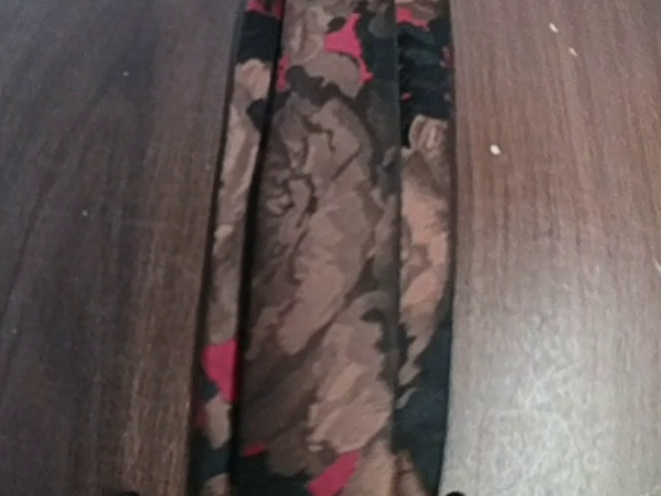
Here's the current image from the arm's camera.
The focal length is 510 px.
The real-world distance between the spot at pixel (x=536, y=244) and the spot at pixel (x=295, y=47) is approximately 3.1 inches.
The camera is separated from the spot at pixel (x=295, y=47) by 5.0 inches.
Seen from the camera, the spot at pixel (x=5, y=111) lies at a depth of 5.3 inches.
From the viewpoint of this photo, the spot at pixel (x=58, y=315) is 4.3 inches away.
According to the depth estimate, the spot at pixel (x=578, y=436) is 4.1 inches from the camera.
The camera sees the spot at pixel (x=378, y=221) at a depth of 4.1 inches.
